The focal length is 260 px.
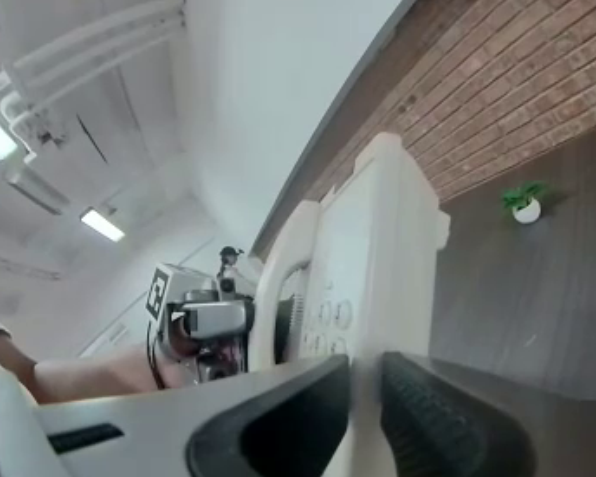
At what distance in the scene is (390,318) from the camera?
0.372 ft

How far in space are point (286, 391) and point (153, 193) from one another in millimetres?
4699

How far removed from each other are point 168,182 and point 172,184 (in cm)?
11.9

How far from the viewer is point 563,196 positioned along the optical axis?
384mm

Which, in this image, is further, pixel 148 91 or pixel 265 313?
pixel 148 91

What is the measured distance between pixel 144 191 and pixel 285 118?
3.329 m

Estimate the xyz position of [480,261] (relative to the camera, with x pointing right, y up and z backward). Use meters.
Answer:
(0.411, -0.056, -0.499)

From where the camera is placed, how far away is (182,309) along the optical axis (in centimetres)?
25.9

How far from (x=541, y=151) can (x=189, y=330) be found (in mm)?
1035

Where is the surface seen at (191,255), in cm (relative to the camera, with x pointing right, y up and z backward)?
(-193.9, -31.6, -479.5)

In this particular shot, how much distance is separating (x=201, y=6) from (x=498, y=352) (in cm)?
207.3

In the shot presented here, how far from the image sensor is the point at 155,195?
4.165 metres

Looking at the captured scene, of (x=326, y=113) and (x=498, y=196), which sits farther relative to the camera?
(x=326, y=113)

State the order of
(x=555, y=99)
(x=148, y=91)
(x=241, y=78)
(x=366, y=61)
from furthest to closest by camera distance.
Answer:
(x=148, y=91)
(x=241, y=78)
(x=366, y=61)
(x=555, y=99)

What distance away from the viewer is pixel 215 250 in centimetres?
489.6

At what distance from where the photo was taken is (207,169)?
327.5 centimetres

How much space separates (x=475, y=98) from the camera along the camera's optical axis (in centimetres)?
68.5

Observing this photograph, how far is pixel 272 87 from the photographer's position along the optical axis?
129.7 centimetres

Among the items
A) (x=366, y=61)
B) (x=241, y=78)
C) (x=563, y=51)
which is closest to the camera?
(x=563, y=51)

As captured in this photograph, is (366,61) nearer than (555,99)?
No

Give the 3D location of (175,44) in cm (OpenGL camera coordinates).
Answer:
(-109.0, 155.3, -185.1)

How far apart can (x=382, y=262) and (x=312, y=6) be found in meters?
1.110

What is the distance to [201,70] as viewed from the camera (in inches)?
70.11
